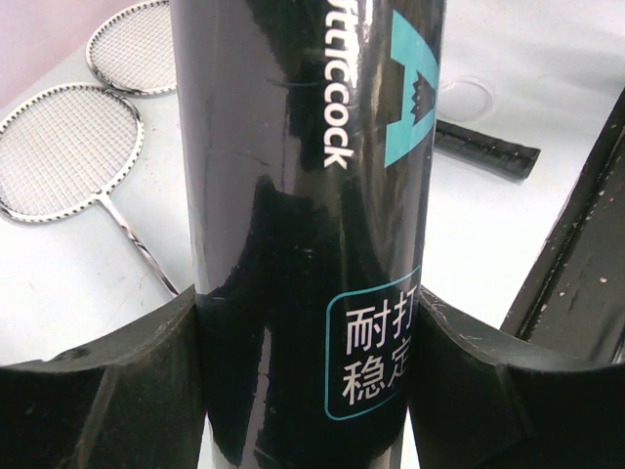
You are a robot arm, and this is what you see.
> If a gripper meant to grasp the leftmost of the tube or the thin silver shaft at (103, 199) in the image slipped onto the other one, which did it end up grasping?
the tube
> Sorting the image centre and the thin silver shaft by x ascending, which comes first, the centre or the object?
the object
